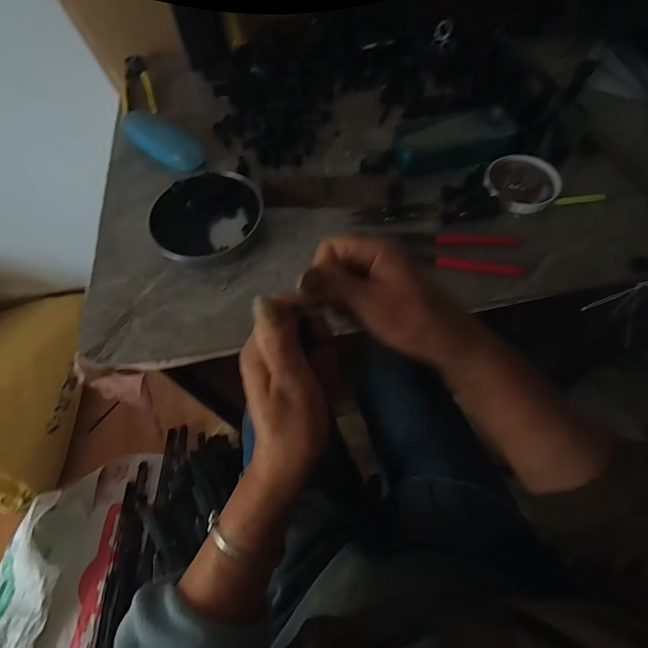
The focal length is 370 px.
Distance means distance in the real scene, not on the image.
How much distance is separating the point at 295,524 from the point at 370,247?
36.7cm

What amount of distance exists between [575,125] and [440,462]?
528 mm

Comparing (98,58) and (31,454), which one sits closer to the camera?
(98,58)

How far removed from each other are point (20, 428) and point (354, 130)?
1168 mm

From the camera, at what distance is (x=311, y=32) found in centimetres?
65.9

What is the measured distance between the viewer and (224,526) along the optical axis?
0.236m

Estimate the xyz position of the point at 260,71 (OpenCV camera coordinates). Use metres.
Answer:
(-0.108, -0.427, 0.622)

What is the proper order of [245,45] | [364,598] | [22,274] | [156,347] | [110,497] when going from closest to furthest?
[364,598], [156,347], [245,45], [110,497], [22,274]

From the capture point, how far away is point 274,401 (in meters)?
0.215

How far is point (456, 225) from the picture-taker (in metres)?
0.466

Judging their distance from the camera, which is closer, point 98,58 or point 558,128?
point 558,128

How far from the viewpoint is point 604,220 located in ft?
1.484

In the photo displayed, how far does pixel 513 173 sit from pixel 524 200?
1.70 inches

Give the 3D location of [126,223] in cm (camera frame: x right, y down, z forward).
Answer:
(-27.3, -13.9, 50.9)

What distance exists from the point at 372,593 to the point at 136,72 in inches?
34.42

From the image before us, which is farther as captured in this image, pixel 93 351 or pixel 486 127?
pixel 486 127

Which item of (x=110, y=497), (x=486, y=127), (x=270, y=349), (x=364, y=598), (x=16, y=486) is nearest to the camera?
(x=270, y=349)

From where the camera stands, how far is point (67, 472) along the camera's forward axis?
1.136m

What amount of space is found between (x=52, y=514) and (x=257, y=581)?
3.725 ft

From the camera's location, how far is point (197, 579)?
0.236 meters

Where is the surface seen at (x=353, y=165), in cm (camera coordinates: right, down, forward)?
(4.2, -22.6, 52.7)

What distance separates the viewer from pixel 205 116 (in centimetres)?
59.3

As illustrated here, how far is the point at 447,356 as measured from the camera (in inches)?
9.14
